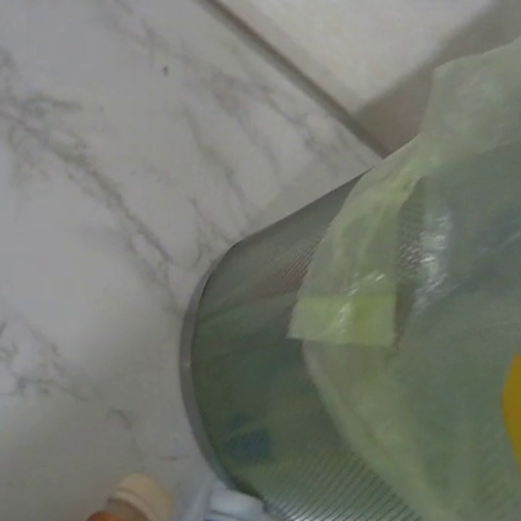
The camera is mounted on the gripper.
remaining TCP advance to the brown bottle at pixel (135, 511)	0.102 m
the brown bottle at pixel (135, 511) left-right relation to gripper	Left
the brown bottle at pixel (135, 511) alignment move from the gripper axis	0.056 m left and 0.212 m down
